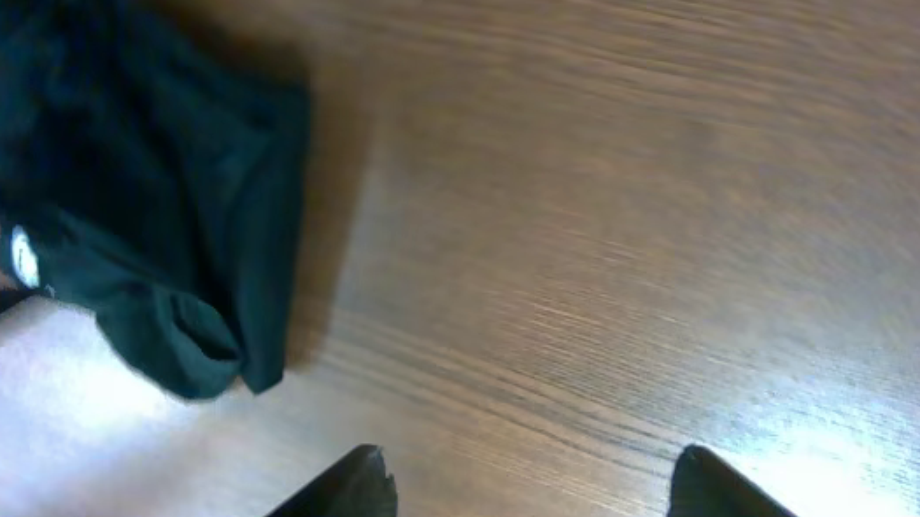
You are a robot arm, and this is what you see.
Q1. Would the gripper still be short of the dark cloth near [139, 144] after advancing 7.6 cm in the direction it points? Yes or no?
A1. yes

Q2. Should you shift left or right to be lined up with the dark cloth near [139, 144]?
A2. My answer: left.

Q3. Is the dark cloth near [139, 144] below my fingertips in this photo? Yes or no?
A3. No.

